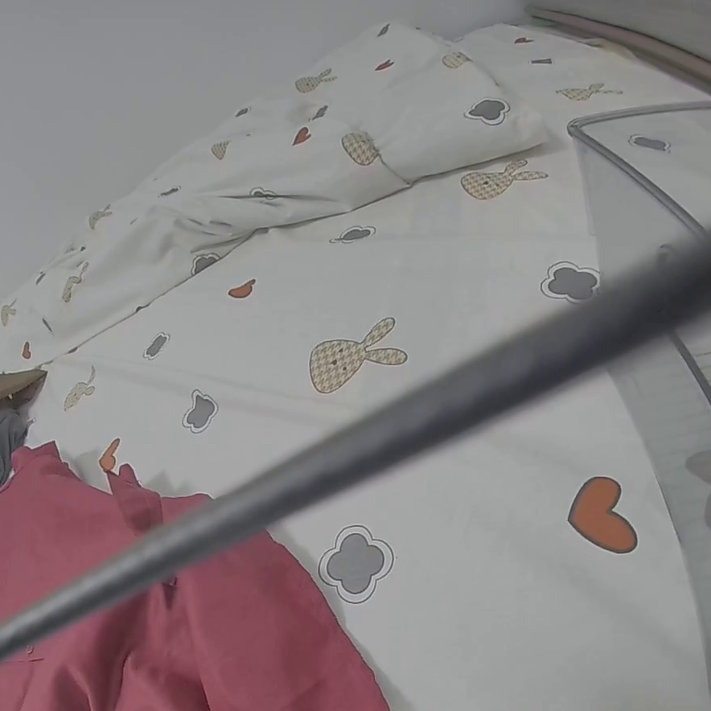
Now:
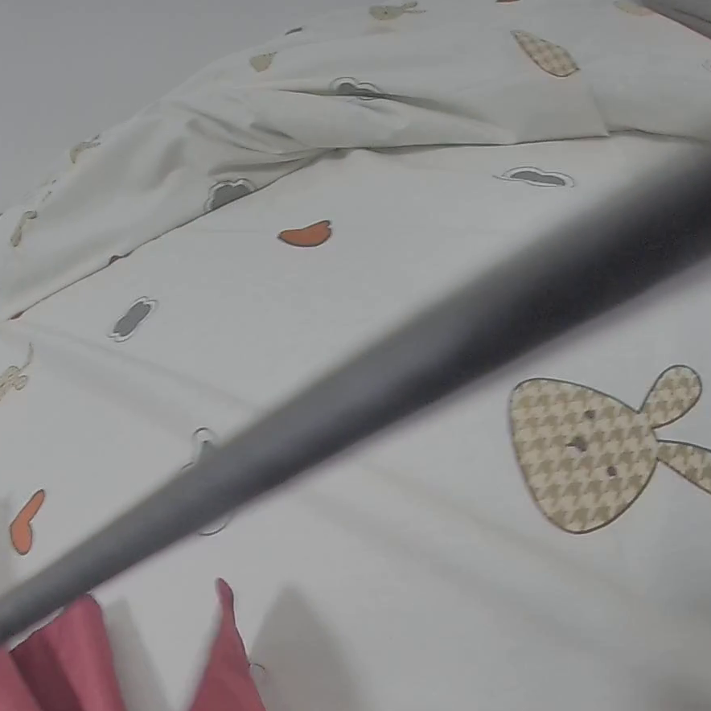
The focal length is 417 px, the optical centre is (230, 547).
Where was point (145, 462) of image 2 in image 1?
[171, 412]
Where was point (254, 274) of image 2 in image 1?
[217, 315]
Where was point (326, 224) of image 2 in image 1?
[252, 282]
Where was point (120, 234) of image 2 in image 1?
[141, 292]
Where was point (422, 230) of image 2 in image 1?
[293, 280]
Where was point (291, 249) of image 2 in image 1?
[234, 300]
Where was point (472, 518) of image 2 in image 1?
[292, 398]
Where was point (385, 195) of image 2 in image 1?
[281, 260]
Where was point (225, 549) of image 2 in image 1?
[206, 434]
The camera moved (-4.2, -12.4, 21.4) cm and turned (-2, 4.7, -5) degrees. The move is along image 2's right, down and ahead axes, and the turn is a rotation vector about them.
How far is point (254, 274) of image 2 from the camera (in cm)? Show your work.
Match in image 1: (217, 315)
Lens distortion: too large to triangulate
Depth ≈ 22.7 cm
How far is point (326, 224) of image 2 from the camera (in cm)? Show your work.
Match in image 1: (252, 282)
Lens distortion: too large to triangulate
Depth ≈ 21.4 cm
